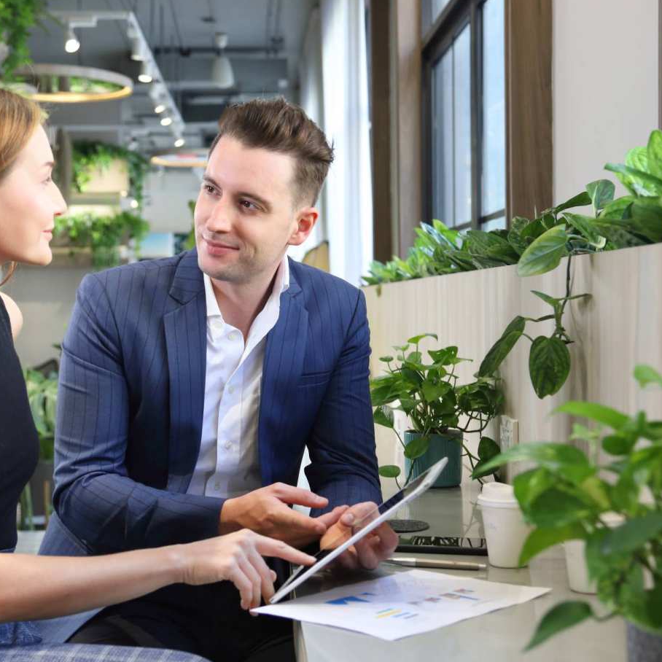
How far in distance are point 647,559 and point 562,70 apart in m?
1.94

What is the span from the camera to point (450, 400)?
7.09 feet

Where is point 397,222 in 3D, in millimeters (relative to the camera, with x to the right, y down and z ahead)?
(337, -550, 4910)

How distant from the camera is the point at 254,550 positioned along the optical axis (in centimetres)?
134

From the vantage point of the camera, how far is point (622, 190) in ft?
6.58

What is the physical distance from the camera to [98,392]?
69.8 inches

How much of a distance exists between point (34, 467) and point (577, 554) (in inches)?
35.3

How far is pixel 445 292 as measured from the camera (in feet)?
8.62

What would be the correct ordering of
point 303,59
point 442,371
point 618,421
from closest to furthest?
1. point 618,421
2. point 442,371
3. point 303,59

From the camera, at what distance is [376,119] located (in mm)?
5393

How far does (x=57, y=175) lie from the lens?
10.3 meters

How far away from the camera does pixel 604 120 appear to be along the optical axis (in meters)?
2.12

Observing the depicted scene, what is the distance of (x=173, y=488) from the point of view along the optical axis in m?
1.84

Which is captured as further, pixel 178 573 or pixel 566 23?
pixel 566 23

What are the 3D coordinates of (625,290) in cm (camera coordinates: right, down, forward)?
(41, -6, 134)

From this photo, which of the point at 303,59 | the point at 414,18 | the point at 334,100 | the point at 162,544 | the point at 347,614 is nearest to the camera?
the point at 347,614

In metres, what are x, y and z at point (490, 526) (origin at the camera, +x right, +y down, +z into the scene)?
(0.24, 0.29, 1.46)

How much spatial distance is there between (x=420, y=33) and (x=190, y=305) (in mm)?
3303

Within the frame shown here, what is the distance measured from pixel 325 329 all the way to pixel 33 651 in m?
0.94

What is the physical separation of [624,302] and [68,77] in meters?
6.91

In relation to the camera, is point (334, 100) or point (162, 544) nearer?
point (162, 544)

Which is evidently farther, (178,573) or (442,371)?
(442,371)

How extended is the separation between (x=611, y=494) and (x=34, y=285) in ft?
33.8
